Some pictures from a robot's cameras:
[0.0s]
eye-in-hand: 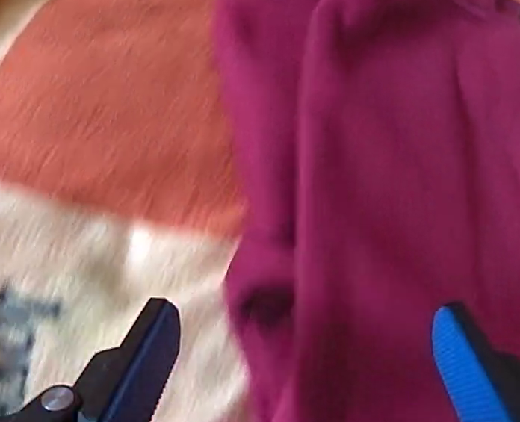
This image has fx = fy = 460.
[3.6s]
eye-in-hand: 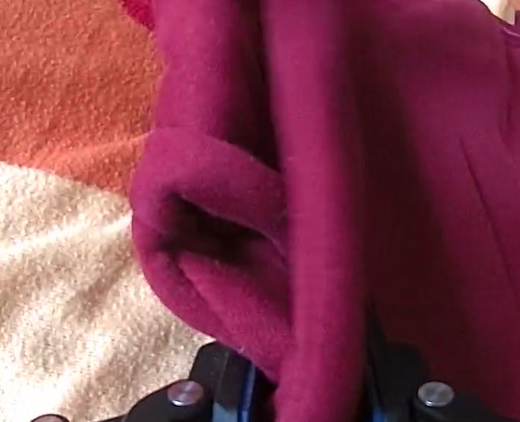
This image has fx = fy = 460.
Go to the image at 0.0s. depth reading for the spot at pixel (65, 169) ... 0.165 metres
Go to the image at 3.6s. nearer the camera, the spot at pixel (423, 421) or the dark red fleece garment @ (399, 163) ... the spot at pixel (423, 421)
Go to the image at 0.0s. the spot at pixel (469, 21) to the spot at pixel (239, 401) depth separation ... 0.057 metres
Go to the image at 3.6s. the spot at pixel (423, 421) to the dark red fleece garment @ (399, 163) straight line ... 0.104 metres
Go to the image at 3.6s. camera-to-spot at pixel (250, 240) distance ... 0.114 metres
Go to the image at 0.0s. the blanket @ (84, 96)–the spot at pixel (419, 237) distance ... 0.146 metres
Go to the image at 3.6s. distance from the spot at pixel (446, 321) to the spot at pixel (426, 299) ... 0.011 metres
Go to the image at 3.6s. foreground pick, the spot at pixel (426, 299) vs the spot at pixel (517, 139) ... the spot at pixel (426, 299)
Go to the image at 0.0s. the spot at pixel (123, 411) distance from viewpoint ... 0.079 metres
